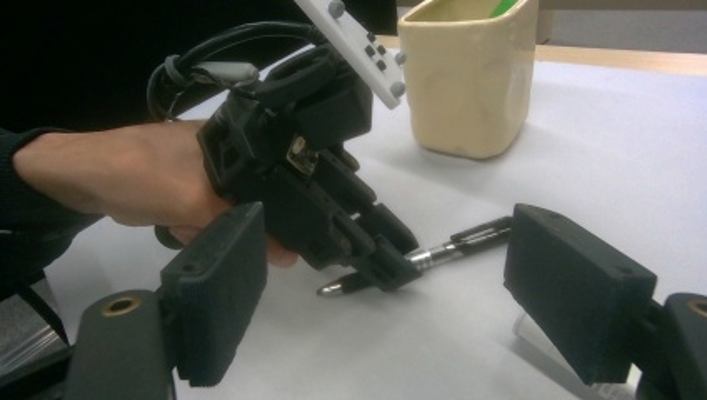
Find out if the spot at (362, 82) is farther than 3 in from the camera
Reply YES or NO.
YES.

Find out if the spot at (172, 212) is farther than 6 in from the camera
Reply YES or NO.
YES.

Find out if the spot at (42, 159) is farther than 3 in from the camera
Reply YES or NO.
YES.

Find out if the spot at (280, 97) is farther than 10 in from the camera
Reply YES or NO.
NO.

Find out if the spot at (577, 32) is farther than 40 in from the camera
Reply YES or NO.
YES.

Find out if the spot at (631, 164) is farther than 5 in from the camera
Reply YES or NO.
YES.

